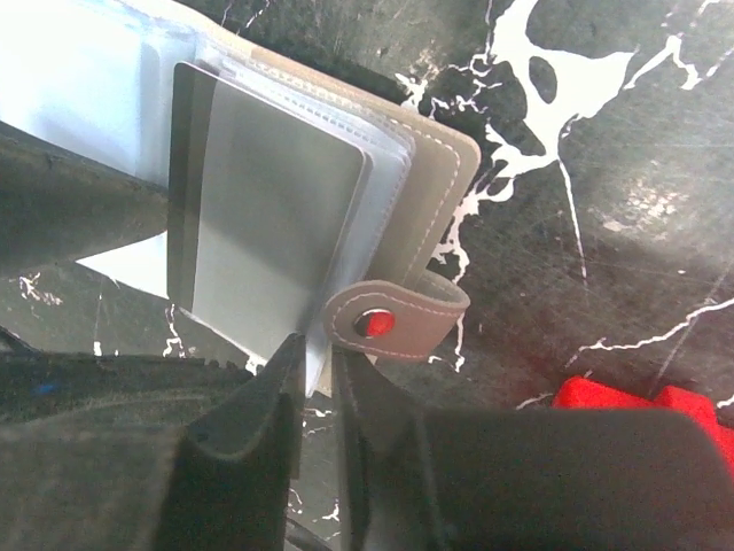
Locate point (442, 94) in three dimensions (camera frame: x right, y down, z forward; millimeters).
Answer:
(17, -41, 114)

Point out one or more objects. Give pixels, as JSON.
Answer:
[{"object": "clear pocket", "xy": [387, 161]}]

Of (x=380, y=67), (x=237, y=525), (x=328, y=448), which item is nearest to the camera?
(x=237, y=525)

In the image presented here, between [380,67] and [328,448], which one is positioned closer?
[380,67]

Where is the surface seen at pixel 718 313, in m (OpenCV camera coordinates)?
(0.081, 0.009, 0.122)

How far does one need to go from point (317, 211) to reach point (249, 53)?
41 millimetres

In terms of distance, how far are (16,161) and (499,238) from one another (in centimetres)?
12.2

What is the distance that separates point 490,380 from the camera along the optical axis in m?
0.157

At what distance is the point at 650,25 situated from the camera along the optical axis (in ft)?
0.313

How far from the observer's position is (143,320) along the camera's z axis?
204 mm

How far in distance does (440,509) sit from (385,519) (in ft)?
0.070

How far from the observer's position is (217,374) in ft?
0.330

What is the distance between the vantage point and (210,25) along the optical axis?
0.120 meters

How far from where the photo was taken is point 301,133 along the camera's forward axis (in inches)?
4.55

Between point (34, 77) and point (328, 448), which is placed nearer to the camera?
point (34, 77)

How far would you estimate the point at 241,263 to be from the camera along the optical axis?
0.146 metres

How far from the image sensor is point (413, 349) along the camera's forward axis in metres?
0.138
